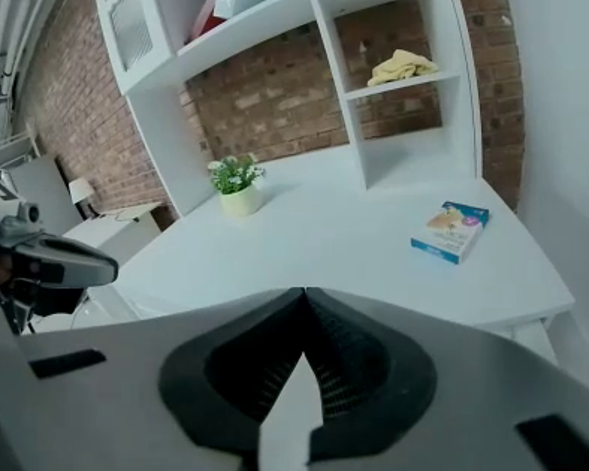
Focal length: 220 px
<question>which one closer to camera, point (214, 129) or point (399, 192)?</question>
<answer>point (399, 192)</answer>
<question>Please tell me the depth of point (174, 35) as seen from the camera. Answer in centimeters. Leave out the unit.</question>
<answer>44.5</answer>
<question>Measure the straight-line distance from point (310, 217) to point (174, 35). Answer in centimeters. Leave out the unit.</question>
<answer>66.1</answer>
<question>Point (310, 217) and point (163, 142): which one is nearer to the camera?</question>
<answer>point (310, 217)</answer>
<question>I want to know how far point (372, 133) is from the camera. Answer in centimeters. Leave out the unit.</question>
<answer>73.0</answer>
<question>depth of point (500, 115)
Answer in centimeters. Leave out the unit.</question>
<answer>52.8</answer>
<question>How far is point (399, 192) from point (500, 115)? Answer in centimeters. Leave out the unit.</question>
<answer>54.0</answer>
